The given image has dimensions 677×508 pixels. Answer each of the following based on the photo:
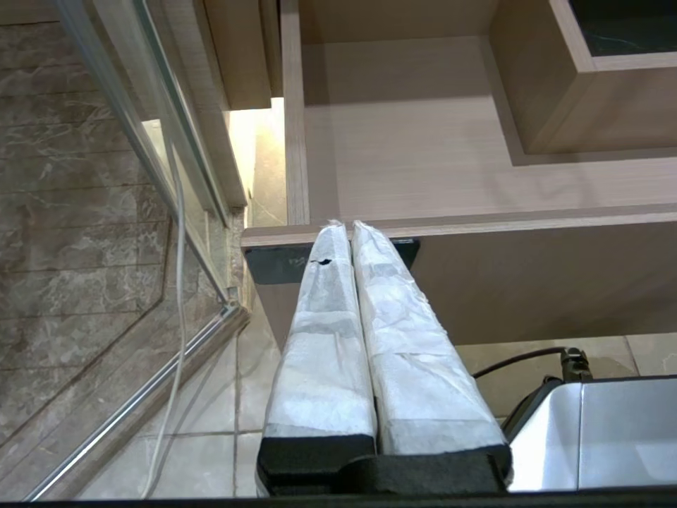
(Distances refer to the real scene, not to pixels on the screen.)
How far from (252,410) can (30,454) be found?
0.256 m

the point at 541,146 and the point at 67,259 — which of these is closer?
the point at 541,146

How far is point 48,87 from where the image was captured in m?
0.751

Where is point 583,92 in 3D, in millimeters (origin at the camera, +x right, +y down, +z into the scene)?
(204, -136, 400)

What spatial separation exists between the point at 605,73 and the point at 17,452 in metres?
0.699

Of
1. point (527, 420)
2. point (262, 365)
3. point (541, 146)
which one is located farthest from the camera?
point (262, 365)

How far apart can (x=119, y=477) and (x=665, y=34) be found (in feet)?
2.734

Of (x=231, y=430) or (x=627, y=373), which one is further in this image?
(x=627, y=373)

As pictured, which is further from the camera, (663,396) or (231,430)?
(231,430)

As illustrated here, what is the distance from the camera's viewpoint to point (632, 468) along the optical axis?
0.375 meters

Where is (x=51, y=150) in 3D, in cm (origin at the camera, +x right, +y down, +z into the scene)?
(-45.6, -16.4, 69.7)

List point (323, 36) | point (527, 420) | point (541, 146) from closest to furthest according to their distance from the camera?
point (527, 420) → point (541, 146) → point (323, 36)

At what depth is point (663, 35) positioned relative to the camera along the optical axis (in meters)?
0.585

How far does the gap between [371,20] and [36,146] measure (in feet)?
1.829

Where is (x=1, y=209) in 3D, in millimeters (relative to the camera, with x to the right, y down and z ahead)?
(-499, -65, 642)

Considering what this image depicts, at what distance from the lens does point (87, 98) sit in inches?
29.30

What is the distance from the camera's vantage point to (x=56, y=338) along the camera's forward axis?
0.557 m

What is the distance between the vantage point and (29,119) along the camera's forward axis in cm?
72.1

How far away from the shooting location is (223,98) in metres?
0.516

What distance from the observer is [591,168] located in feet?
1.527

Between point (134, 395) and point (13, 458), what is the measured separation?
147mm

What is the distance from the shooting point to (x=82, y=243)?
2.056 ft

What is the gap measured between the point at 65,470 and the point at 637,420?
1.870ft
